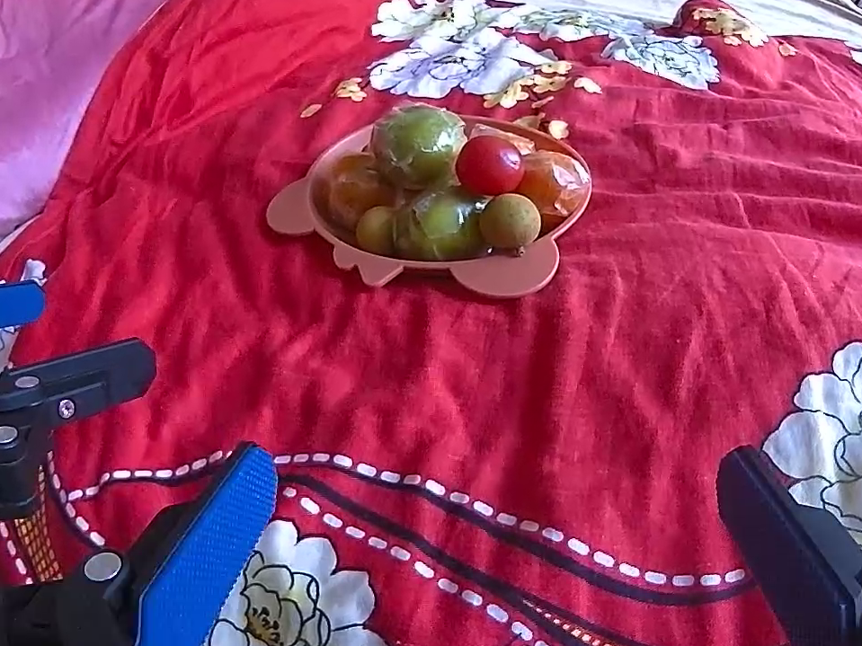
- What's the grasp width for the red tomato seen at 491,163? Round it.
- It's about 3 cm across.
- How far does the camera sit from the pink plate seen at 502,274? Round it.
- About 23 cm from the camera.
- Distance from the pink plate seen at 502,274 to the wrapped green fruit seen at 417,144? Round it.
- They're about 7 cm apart.
